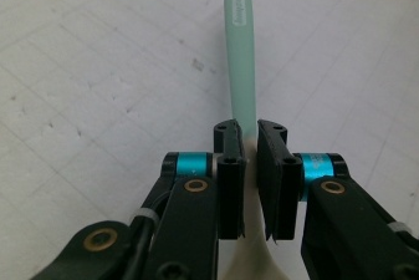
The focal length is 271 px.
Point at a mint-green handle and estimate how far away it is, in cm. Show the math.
Location: (240, 56)
Opposite edges: (227, 61), (254, 59)
Span in the image = sqrt((254 - 227)**2 + (61 - 59)**2) = 27 px
Physical span ~ 1.1 cm
Distance = focal length * physical span / span in the image = 271 * 1.1 / 27 = 11.0 cm
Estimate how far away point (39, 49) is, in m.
0.150
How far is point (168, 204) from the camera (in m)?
0.062
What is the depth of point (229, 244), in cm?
9.2
